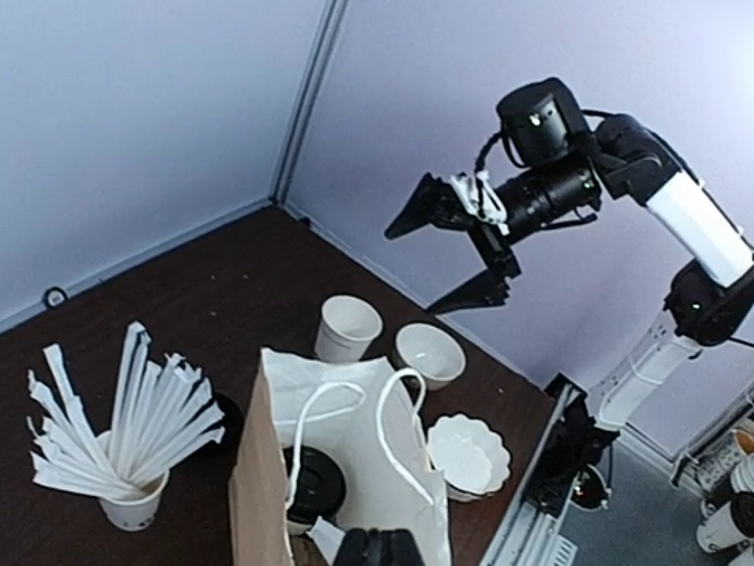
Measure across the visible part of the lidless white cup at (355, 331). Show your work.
Real size ≈ 8.1 cm
Edge pixels: (320, 325), (377, 336)
Size in the image = √((377 − 320)² + (336 − 325)²) = 58 px
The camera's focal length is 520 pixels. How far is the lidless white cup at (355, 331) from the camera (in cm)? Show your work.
Depth = focal length × real size ÷ size in the image = 520 × 8.1 ÷ 58 = 72.6 cm
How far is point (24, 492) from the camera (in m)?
0.481
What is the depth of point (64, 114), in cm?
57.5
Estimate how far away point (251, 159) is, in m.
0.998
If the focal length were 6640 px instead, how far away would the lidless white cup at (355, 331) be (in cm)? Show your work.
Depth = focal length × real size ÷ size in the image = 6640 × 8.1 ÷ 58 = 927.3 cm
